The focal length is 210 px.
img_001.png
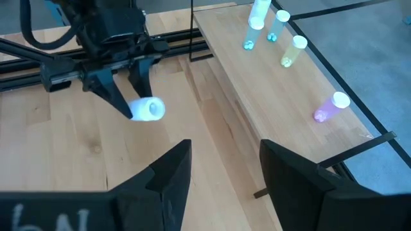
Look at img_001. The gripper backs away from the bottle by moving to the left.
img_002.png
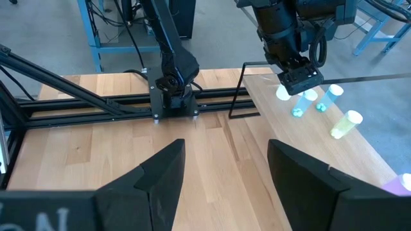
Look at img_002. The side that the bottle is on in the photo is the right.
